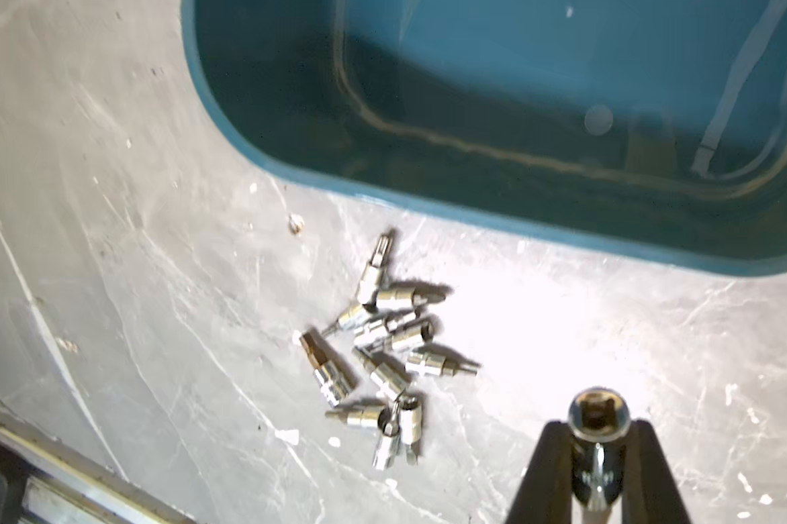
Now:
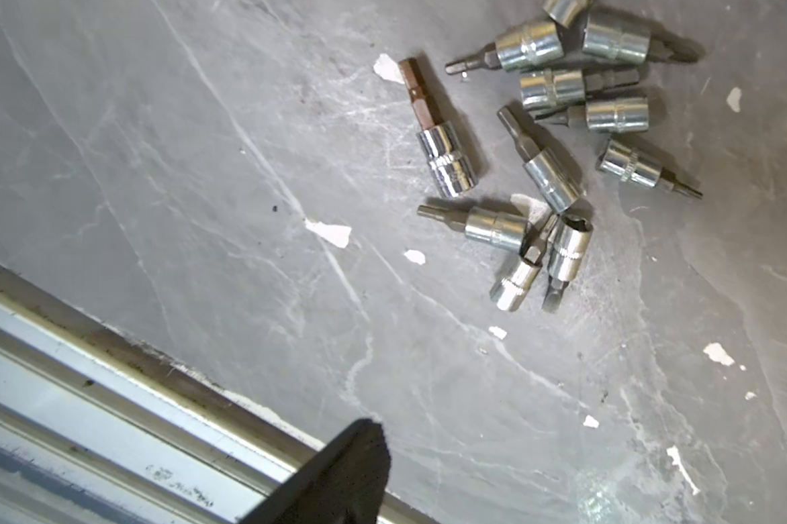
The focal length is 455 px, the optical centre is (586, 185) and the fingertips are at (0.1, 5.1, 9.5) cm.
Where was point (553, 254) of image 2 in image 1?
[399, 427]
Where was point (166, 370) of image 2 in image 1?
out of view
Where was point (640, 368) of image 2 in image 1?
[485, 493]
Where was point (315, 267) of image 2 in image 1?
[284, 458]
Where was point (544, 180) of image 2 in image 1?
[381, 383]
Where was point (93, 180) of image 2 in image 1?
[175, 429]
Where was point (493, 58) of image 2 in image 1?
[340, 325]
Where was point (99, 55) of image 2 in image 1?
[173, 364]
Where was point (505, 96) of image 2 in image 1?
[352, 342]
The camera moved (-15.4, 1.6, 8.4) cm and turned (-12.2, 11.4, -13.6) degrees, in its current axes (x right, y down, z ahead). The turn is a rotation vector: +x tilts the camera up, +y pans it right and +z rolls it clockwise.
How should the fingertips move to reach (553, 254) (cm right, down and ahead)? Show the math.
In image 1: (399, 427)
Lens distortion: small
Corrected for the turn = (399, 427) rotated by (12.2, -11.4, 13.6) degrees = (259, 273)
Disparity in x = 259 - 553 = -294 px
Pixels from centre = 259 - 586 = -327 px
Depth = (focal length · move right - pixels from centre · move ahead) / disparity = (455 · (-15.4) - (-327) · 8.4) / (-294) = (-7007 - (-2746.8)) / (-294) = -4260.2 / (-294) = 14.5 cm
Right of the camera = (x - centre x) · depth / focal length = (553 - 586) · 14.5 / 455 = -1.1 cm
Down from the camera = (y - centre y) · depth / focal length = (254 - 185) · 14.5 / 455 = 2.2 cm
From the fingertips = (right, down, depth) - fingertips = (-1.1, 2.2, 14.5) - (0.1, 5.1, 9.5) = (-1.2, -2.9, 5.0) cm
Would the fingertips close on that exact spot? no
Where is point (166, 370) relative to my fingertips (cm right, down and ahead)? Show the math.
In image 1: out of view, so can't triangulate
Estimated depth ≈ 16.3 cm
Right of the camera ≈ -15.1 cm
Down from the camera ≈ 6.2 cm
From the fingertips = (right, down, depth) - fingertips = (-15.1, 6.2, 16.3) - (0.1, 5.1, 9.5) = (-15.2, 1.1, 6.8) cm
Would the fingertips close on that exact spot? no
